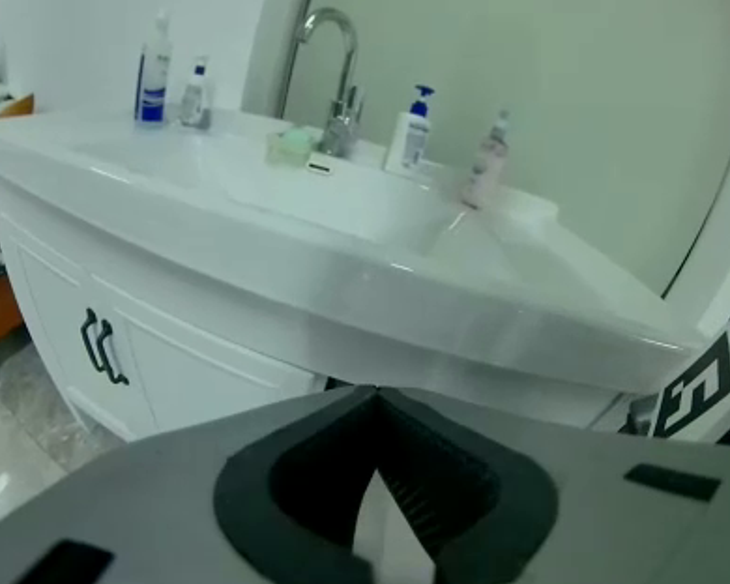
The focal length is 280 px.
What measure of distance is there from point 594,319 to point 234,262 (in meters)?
0.213

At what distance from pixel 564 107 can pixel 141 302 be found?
96.4 cm

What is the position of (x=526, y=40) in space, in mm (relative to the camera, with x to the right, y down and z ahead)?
(419, -631, 486)

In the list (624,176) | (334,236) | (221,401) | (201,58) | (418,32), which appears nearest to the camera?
(334,236)

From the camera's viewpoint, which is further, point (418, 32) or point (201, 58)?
point (418, 32)

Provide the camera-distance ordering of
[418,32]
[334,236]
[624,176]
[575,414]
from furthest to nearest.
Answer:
[624,176]
[418,32]
[575,414]
[334,236]

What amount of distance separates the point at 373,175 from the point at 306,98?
400 millimetres

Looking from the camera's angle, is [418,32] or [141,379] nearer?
[141,379]

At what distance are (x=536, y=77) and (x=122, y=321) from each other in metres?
0.969

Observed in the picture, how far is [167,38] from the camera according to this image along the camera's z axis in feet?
1.125

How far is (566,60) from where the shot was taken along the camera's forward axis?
19.33 inches

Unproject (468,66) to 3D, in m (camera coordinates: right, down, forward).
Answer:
(0.266, -0.566, 0.552)

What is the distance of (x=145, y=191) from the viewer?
14.3 centimetres

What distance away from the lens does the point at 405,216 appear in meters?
0.484

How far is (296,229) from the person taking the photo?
142mm

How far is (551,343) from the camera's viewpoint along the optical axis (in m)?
0.147

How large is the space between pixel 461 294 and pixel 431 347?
0.037 metres

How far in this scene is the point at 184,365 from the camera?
0.279 metres

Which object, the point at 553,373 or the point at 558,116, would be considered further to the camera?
the point at 558,116

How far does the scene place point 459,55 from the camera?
0.542 metres

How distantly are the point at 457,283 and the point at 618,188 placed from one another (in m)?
0.919

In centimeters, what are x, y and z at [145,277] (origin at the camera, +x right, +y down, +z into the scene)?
(-20.4, -0.7, 22.6)

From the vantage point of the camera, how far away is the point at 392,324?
0.156 m
